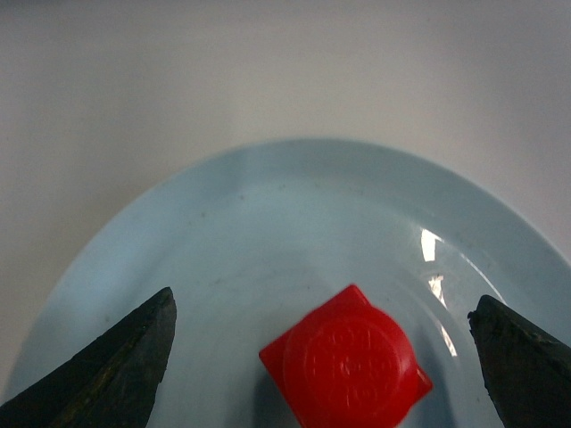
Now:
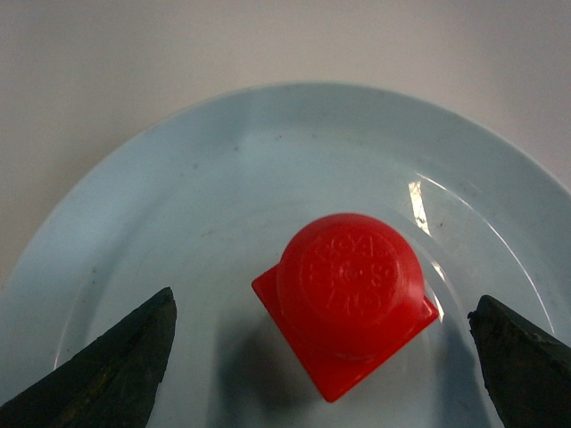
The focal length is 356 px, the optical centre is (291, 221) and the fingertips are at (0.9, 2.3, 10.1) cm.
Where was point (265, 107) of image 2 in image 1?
[268, 159]
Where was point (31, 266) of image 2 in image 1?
[50, 320]
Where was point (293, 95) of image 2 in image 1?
[295, 148]
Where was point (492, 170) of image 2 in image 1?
[487, 225]
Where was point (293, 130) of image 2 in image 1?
[295, 181]
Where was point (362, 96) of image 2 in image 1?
[363, 150]
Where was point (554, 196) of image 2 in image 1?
[545, 253]
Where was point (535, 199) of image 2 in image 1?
[528, 255]
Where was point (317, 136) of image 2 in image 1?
[319, 186]
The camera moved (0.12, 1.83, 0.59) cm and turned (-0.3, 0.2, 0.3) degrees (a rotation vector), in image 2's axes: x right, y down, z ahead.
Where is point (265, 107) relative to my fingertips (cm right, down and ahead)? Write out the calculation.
Same point in image 1: (268, 159)
Lens distortion: small
With the camera's turn undone = (268, 159) rotated by (0.3, -0.2, -0.3) degrees = (266, 157)
Disparity in y = 157 − 107 = 50 px
Pixels from centre = 157 − 221 = -64 px
Depth = (focal length × move down − pixels from centre × move ahead) ÷ disparity = (356 × 1.83 − (-64) × 0.59) ÷ 50 = (651.48 − (-37.76)) ÷ 50 = 689.24 ÷ 50 = 13.8 cm
Right of the camera = (x − centre x) × depth ÷ focal length = (265 − 291) × 13.8 ÷ 356 = -1.0 cm
Down from the camera = (y − centre y) × depth ÷ focal length = (107 − 221) × 13.8 ÷ 356 = -4.4 cm
Offset = (right, down, depth) − fingertips = (-1.0, -4.4, 13.8) − (0.9, 2.3, 10.1) = (-1.9, -6.7, 3.7) cm
Would the fingertips close on that exact spot? no
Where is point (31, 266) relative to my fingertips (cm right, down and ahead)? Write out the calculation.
Same point in image 1: (50, 320)
Lens distortion: small
With the camera's turn undone = (50, 320) rotated by (0.3, -0.2, -0.3) degrees = (49, 319)
Disparity in y = 319 − 266 = 53 px
Pixels from centre = 319 − 221 = 98 px
Depth = (focal length × move down − pixels from centre × move ahead) ÷ disparity = (356 × 1.83 − 98 × 0.59) ÷ 53 = (651.48 − 57.82) ÷ 53 = 593.66 ÷ 53 = 11.2 cm
Right of the camera = (x − centre x) × depth ÷ focal length = (31 − 291) × 11.2 ÷ 356 = -8.2 cm
Down from the camera = (y − centre y) × depth ÷ focal length = (266 − 221) × 11.2 ÷ 356 = 1.4 cm
Offset = (right, down, depth) − fingertips = (-8.2, 1.4, 11.2) − (0.9, 2.3, 10.1) = (-9.1, -0.9, 1.1) cm
Would the fingertips close on that exact spot? no
